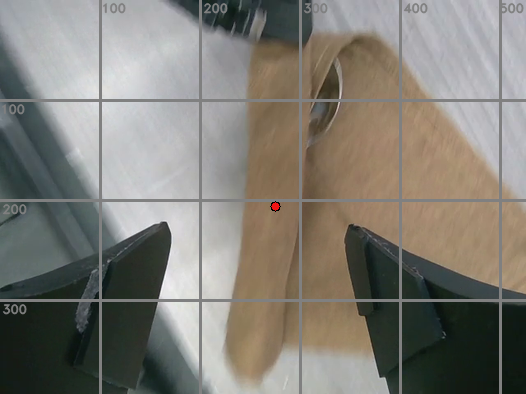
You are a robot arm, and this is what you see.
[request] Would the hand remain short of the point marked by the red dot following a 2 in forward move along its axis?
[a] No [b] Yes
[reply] b
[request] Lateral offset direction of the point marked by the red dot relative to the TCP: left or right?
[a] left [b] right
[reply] b
